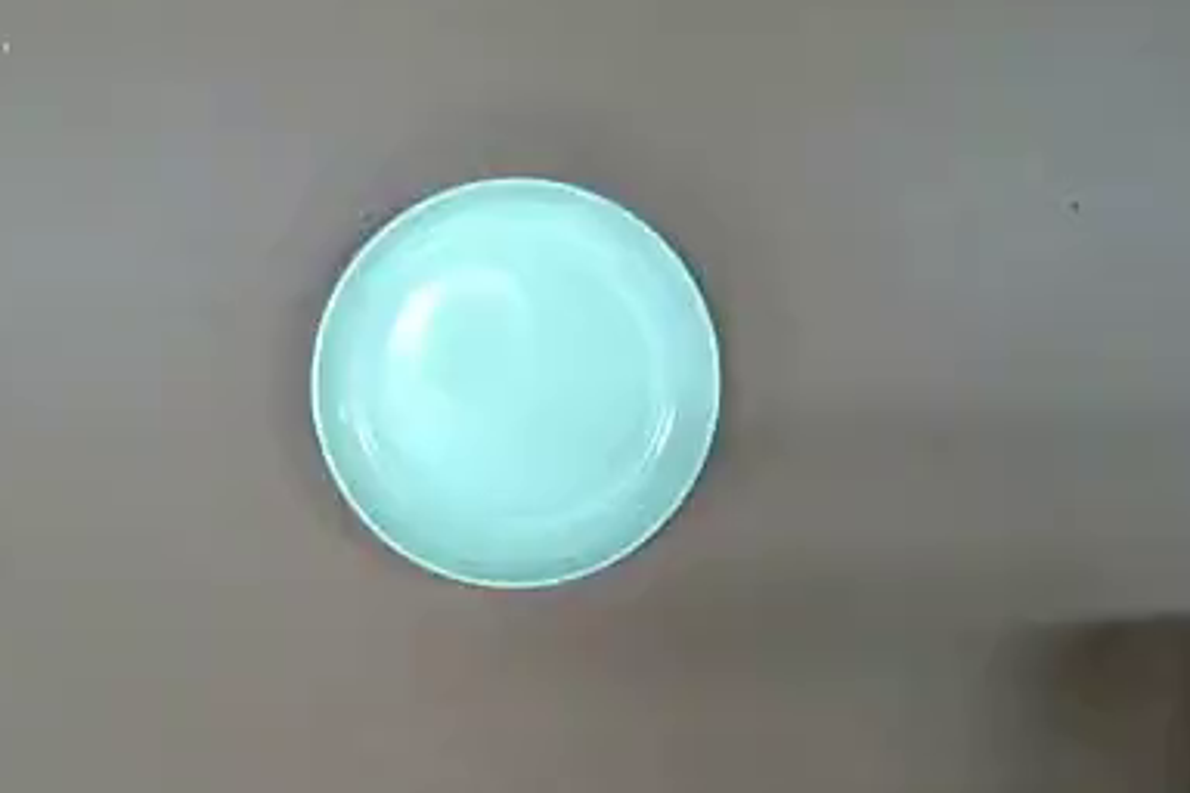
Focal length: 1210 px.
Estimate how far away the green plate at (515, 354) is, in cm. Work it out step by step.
True size ≈ 19.9 cm
Edge pixels: (515, 181), (515, 587)
Size in the image = 587 - 181 = 406 px
Distance = focal length × true size / size in the image = 1210 × 19.9 / 406 = 59.3 cm
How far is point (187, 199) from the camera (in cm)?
59.7
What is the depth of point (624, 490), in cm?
60.6
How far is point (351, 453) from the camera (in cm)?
59.8
